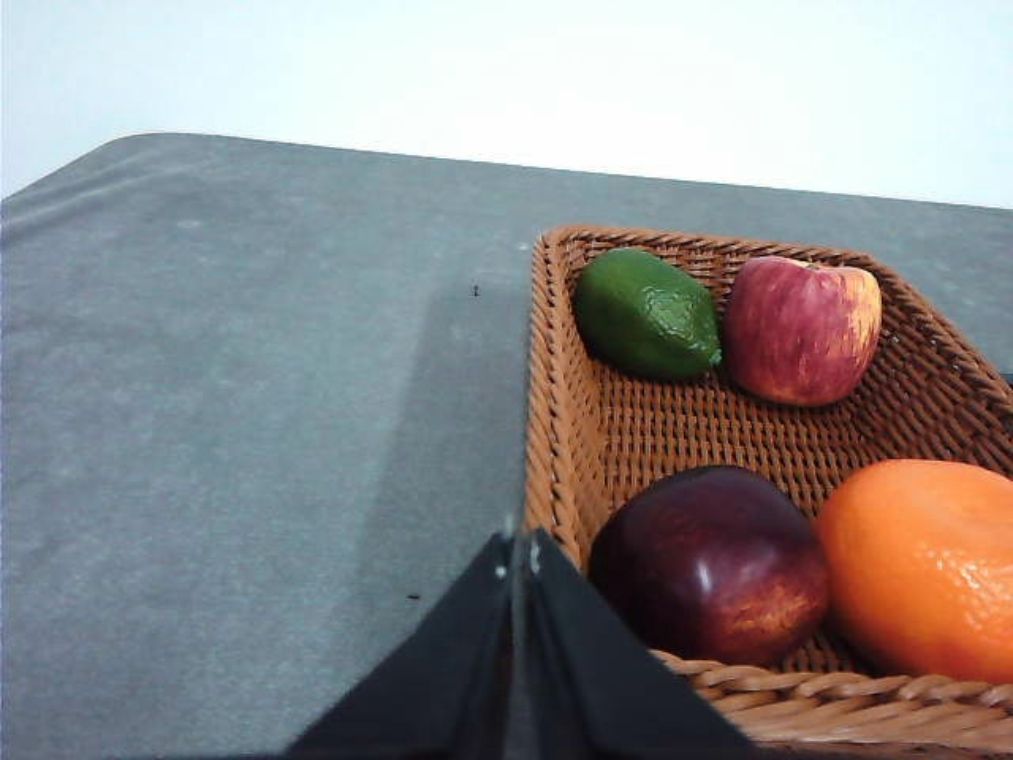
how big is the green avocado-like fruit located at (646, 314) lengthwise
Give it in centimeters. 8.1 centimetres
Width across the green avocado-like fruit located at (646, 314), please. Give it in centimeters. 5.7 centimetres
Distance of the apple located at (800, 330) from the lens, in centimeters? 32.4 centimetres
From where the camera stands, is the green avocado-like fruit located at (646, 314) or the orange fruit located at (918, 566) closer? the orange fruit
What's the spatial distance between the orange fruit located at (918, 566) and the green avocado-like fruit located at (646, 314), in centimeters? 17.2 centimetres
